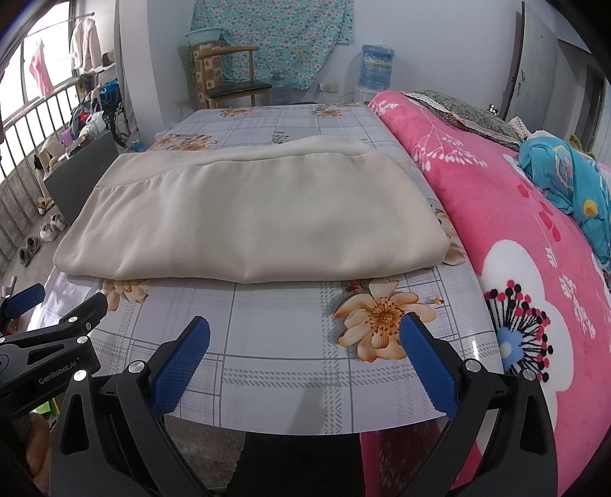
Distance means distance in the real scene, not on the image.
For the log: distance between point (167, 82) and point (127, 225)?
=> 177.2 cm
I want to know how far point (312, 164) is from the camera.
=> 26.7 cm
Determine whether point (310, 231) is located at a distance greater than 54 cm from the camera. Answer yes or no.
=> no
